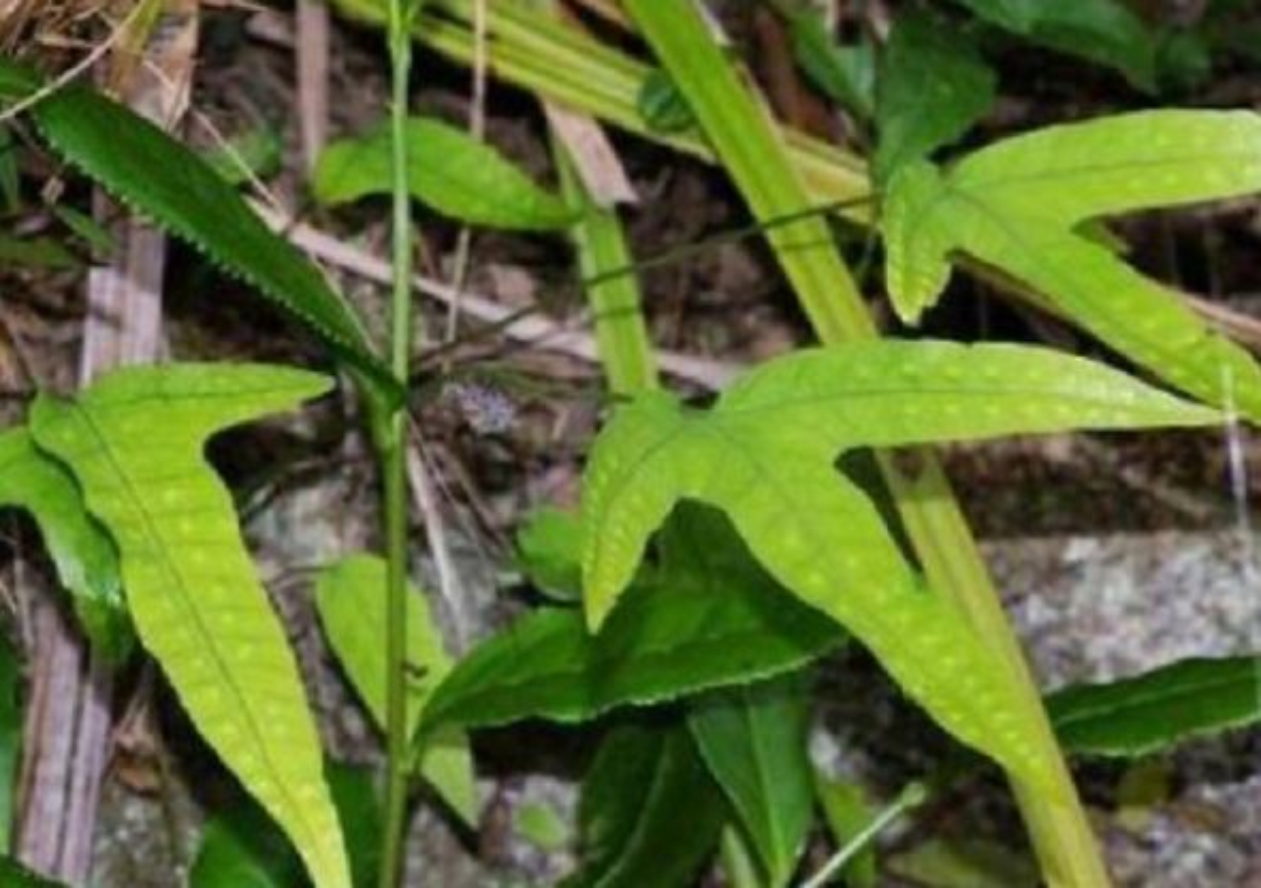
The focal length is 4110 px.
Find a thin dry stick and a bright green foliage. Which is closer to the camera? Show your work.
Thin dry stick: pixel (485, 306), depth: about 86.1 cm
Bright green foliage: pixel (835, 513), depth: about 67.1 cm
Comparison: 67.1 < 86.1
Closer to the camera: bright green foliage
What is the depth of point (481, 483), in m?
0.850
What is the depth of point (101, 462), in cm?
70.0
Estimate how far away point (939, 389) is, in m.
0.685
